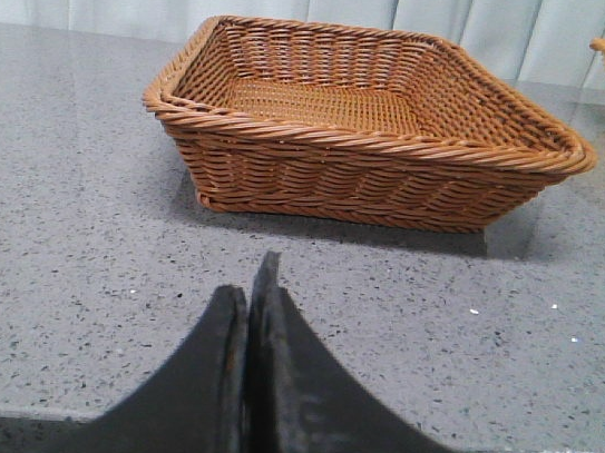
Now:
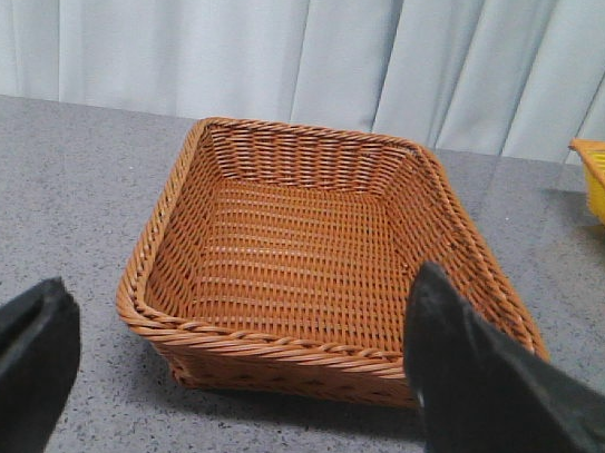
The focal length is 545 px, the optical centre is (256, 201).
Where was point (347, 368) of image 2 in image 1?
[387, 149]
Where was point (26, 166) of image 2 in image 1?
[38, 68]
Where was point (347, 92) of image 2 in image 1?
[360, 14]
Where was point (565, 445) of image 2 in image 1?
on the gripper
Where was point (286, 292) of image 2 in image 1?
hidden
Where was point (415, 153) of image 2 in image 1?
[435, 44]
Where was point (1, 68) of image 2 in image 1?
out of view
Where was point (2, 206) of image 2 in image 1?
[16, 91]
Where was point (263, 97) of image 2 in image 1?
hidden
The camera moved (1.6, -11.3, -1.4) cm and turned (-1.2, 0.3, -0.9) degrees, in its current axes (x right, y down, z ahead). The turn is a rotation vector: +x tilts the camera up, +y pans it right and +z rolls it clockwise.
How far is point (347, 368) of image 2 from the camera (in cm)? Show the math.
Same point in image 1: (387, 149)
Lens distortion: small
Without the rotation = (387, 149) rotated by (1.2, -0.3, 0.9) degrees = (385, 140)
Shift in y = 140 - 368 = -228 px
Pixels from centre = 140 - 201 = -61 px
Depth = (focal length * move down - pixels from centre * move ahead) / shift = (545 * (-11.3) - (-61) * (-1.4)) / (-228) = (-6158.5 - 85.4) / (-228) = -6243.9 / (-228) = 27.4 cm
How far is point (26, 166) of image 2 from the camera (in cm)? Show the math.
Same point in image 1: (38, 68)
Lens distortion: small
Without the rotation = (38, 68) rotated by (1.2, -0.3, 0.9) degrees = (36, 52)
Shift in y = 52 - 166 = -114 px
Pixels from centre = 52 - 201 = -149 px
Depth = (focal length * move down - pixels from centre * move ahead) / shift = (545 * (-11.3) - (-149) * (-1.4)) / (-114) = (-6158.5 - 208.6) / (-114) = -6367.1 / (-114) = 55.9 cm
